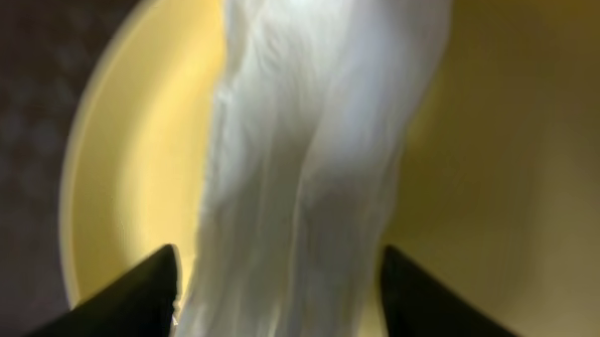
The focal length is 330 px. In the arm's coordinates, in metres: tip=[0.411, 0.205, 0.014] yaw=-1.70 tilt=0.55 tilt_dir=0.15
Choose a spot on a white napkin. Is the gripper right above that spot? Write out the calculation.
White napkin: pixel (307, 145)
Spot straight below the gripper: (279, 265)
Error right in the image ≈ 0.009 m
Error up in the image ≈ 0.038 m
Image right, in the arm's axes = (cos(yaw), sin(yaw)) = (cos(-1.70), sin(-1.70)) = (-0.129, -0.992)
Image up, in the arm's axes = (-sin(yaw), cos(yaw)) = (0.992, -0.129)
Move = error right × image right + error up × image up = 0.009 × (-0.129, -0.992) + 0.038 × (0.992, -0.129) = (0.037, -0.014) m
Target = tip + move = (0.411, 0.205) + (0.037, -0.014) = (0.448, 0.191) m
Distance to move = √(0.037² + (-0.014)²) = 0.040 m
Lined up (within 0.02 m)? 0.040 ≥ 0.02, so no
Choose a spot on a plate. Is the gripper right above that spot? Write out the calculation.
Plate: pixel (489, 145)
Spot straight below the gripper: (279, 265)
Error right in the image ≈ 0.069 m
Error up in the image ≈ 0.040 m
Image right, in the arm's axes = (cos(yaw), sin(yaw)) = (cos(-1.70), sin(-1.70)) = (-0.129, -0.992)
Image up, in the arm's axes = (-sin(yaw), cos(yaw)) = (0.992, -0.129)
Move = error right × image right + error up × image up = 0.069 × (-0.129, -0.992) + 0.040 × (0.992, -0.129) = (0.031, -0.074) m
Target = tip + move = (0.411, 0.205) + (0.031, -0.074) = (0.442, 0.131) m
Distance to move = √(0.031² + (-0.074)²) = 0.080 m
Lined up (within 0.02 m)? 0.080 ≥ 0.02, so no
